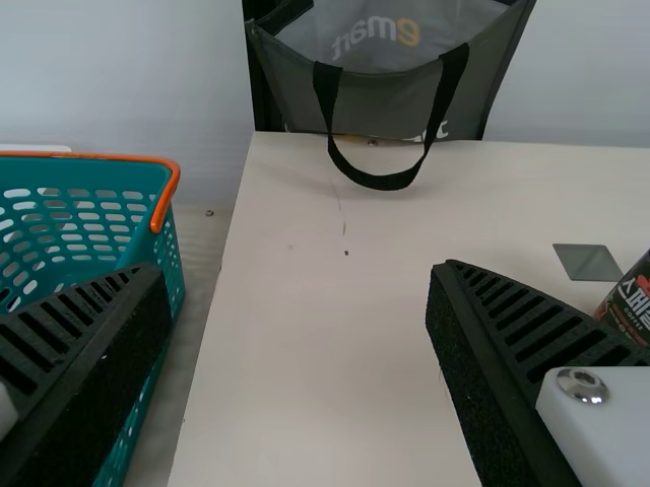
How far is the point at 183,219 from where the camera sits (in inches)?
25.08

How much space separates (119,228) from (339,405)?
368 millimetres

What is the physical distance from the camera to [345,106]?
43.3 cm

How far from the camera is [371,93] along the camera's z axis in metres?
0.38

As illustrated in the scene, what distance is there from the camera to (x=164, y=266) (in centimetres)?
42.4

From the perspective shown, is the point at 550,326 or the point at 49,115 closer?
the point at 550,326

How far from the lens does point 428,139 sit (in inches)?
15.02

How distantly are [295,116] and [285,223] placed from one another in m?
0.17

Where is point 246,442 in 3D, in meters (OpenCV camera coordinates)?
(-0.058, 0.151, 0.290)

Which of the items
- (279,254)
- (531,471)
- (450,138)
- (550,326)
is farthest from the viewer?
(450,138)

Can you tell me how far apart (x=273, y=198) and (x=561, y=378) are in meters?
0.42

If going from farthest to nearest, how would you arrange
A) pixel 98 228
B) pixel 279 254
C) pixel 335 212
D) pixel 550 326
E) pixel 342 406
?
pixel 98 228 → pixel 335 212 → pixel 279 254 → pixel 342 406 → pixel 550 326

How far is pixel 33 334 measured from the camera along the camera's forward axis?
0.268ft

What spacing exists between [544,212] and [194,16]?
577 mm

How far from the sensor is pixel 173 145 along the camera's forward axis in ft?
2.54

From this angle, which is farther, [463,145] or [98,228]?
[463,145]

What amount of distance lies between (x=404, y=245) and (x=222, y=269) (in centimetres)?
19.2

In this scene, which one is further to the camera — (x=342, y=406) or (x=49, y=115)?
(x=49, y=115)

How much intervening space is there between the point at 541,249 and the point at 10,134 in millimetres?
923

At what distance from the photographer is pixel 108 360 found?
0.08 metres

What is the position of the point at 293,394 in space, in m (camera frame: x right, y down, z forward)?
(-0.026, 0.125, 0.315)

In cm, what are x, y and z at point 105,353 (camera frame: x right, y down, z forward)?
(-4.5, 2.4, 8.1)

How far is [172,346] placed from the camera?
489mm
